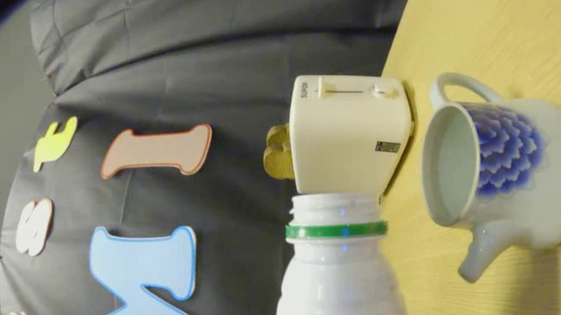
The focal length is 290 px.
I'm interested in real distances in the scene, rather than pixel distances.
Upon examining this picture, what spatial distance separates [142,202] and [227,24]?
1.607ft

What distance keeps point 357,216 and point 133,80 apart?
0.930 meters

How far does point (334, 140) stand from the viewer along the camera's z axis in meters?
0.356

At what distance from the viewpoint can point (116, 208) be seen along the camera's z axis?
59.0cm

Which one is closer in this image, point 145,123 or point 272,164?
point 272,164

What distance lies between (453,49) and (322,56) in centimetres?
43.3

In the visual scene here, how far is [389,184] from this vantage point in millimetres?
479

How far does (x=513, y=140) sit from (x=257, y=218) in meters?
0.489

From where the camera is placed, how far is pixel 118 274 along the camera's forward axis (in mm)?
499

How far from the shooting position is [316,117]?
1.121ft

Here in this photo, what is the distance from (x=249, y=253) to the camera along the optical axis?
493 millimetres

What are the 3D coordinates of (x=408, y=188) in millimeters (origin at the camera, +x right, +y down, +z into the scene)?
(184, 46, 384)

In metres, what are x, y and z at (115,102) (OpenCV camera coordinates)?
(-0.544, -0.240, 0.821)

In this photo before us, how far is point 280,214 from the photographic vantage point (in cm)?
52.4

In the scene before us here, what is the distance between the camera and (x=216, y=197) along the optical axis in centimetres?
55.6

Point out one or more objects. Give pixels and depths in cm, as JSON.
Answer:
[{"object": "open teapot", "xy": [509, 167], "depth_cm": 7.0}]

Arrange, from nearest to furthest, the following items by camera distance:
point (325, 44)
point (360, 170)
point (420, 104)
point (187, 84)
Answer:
point (420, 104) → point (360, 170) → point (325, 44) → point (187, 84)

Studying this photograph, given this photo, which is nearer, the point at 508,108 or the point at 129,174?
the point at 508,108
